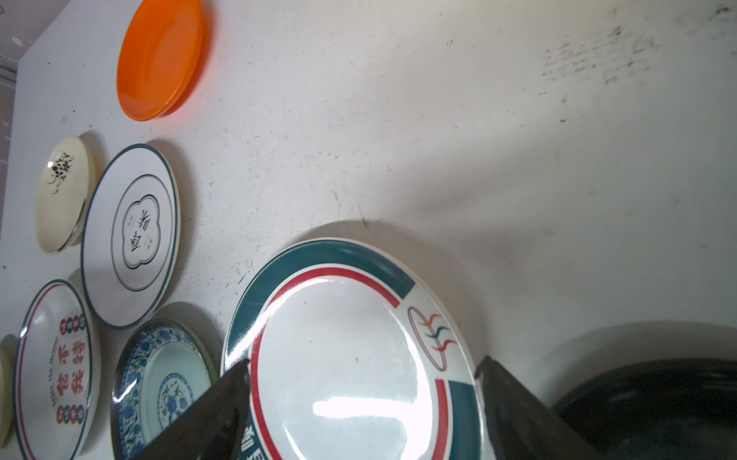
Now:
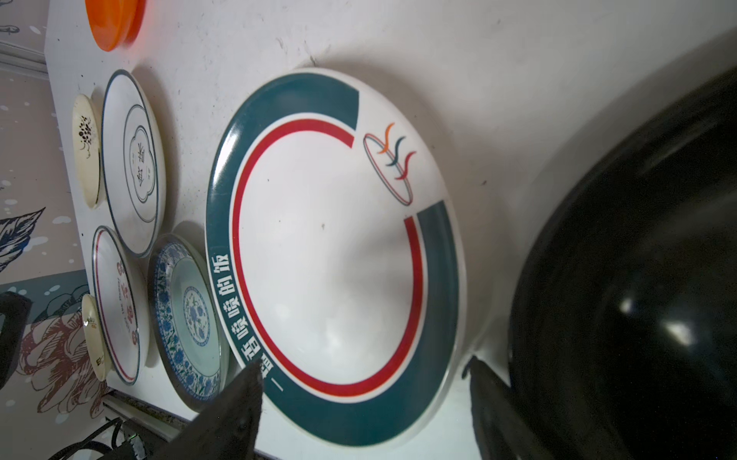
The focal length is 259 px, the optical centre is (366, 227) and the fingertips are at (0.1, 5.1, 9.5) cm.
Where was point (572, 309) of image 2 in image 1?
out of view
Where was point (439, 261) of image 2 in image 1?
[466, 425]
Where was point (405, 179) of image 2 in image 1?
[441, 352]
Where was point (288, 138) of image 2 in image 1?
[335, 278]
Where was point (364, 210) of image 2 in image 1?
[400, 359]
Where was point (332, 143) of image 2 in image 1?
[377, 297]
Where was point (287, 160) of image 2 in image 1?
[330, 295]
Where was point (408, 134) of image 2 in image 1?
[453, 330]
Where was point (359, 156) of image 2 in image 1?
[402, 318]
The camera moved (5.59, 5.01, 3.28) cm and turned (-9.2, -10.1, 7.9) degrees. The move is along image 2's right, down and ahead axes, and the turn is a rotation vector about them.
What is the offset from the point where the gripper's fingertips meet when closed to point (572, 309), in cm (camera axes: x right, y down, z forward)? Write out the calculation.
In image 1: out of view, so can't triangulate
Depth by eye: about 7.9 cm
Right of the camera = (x - centre x) * depth / focal length = (572 - 366) * 7.9 / 259 = 6.3 cm
Down from the camera = (y - centre y) * depth / focal length = (309 - 227) * 7.9 / 259 = 2.5 cm
From the fingertips = (right, down, depth) - fingertips = (6.3, 2.5, 7.9) - (0.1, 5.1, 9.5) = (6.2, -2.6, -1.6) cm
Would the fingertips close on that exact spot? no
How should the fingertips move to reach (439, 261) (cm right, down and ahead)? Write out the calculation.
In image 1: (466, 425)
Lens distortion: small, but non-square pixels can throw off triangulation
Depth by eye: about 9.7 cm
Right of the camera = (x - centre x) * depth / focal length = (439 - 366) * 9.7 / 259 = 2.7 cm
Down from the camera = (y - centre y) * depth / focal length = (261 - 227) * 9.7 / 259 = 1.3 cm
From the fingertips = (right, down, depth) - fingertips = (2.7, 1.3, 9.7) - (0.1, 5.1, 9.5) = (2.6, -3.8, 0.2) cm
Would the fingertips close on that exact spot? no
